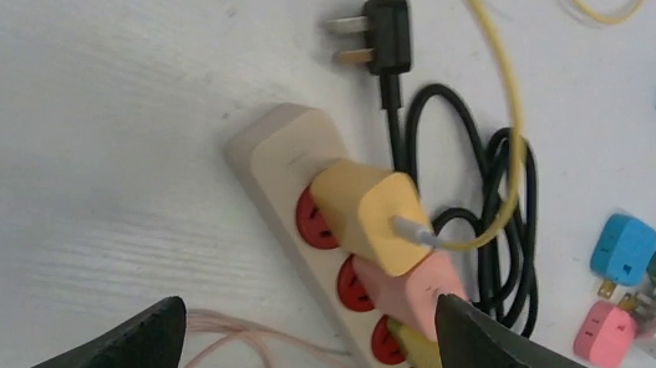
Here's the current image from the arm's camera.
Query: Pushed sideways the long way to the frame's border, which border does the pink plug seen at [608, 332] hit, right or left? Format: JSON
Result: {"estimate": "left"}
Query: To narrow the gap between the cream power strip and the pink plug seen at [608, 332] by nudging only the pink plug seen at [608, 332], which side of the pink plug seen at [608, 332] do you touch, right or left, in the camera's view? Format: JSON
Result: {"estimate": "right"}
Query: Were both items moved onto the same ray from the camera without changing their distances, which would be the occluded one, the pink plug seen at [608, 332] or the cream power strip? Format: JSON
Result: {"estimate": "the pink plug"}
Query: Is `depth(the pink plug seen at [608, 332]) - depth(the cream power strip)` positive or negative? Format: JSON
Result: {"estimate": "positive"}
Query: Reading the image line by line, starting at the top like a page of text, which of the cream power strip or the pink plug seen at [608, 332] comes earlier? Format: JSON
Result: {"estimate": "the cream power strip"}
